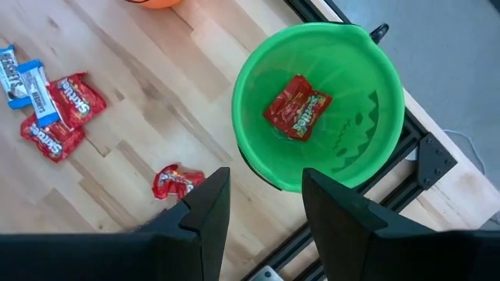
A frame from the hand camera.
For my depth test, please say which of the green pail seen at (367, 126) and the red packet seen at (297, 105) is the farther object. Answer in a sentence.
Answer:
Of the pair the green pail seen at (367, 126) and the red packet seen at (297, 105), the one farther out is the red packet.
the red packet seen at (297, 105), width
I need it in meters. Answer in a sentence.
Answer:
A gripper closing on the red packet seen at (297, 105) needs an opening of about 0.065m.
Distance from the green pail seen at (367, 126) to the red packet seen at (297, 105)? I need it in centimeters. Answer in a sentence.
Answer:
Between the red packet seen at (297, 105) and the green pail seen at (367, 126), the distance is 10.3cm.
